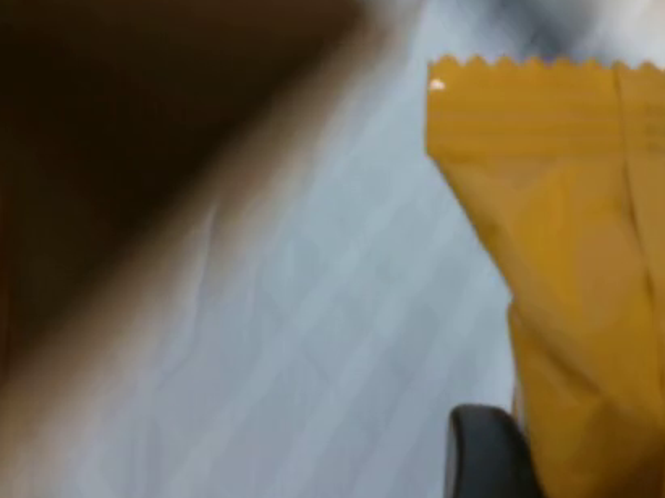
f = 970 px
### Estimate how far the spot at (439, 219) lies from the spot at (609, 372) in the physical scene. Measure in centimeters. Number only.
64.9

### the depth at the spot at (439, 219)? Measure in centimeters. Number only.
73.3

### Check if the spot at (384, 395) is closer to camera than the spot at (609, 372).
no

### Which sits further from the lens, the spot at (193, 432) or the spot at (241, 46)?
spot at (193, 432)

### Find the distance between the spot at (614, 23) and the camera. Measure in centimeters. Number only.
79.5

